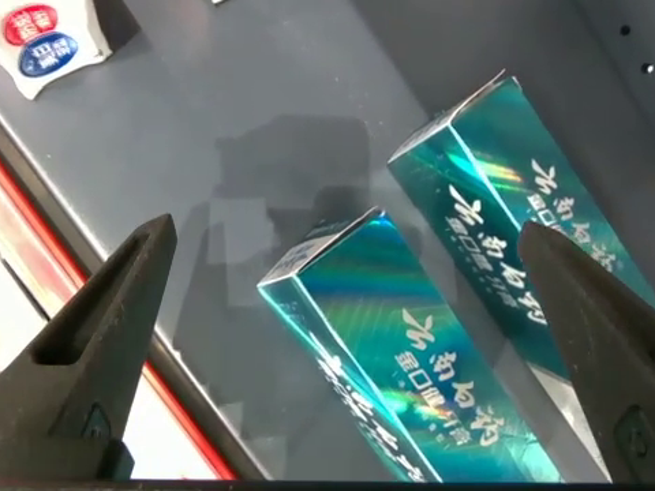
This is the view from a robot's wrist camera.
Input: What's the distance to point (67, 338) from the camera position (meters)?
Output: 0.081m.
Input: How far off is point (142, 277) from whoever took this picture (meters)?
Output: 0.098m.
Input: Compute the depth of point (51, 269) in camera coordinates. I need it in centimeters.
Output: 17.2cm.
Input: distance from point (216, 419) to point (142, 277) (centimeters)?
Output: 10.7cm.
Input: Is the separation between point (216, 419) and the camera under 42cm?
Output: Yes.
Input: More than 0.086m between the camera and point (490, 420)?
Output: Yes.
